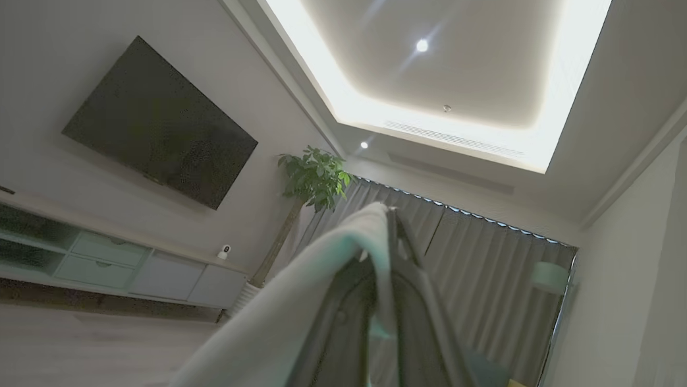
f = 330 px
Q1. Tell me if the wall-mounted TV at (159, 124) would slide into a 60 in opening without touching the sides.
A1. yep

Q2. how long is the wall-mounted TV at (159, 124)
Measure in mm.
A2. 1183 mm

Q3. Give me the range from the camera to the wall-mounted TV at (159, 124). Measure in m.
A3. 2.21 m

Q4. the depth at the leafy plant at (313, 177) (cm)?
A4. 346 cm

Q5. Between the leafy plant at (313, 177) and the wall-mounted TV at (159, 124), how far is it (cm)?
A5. 153 cm

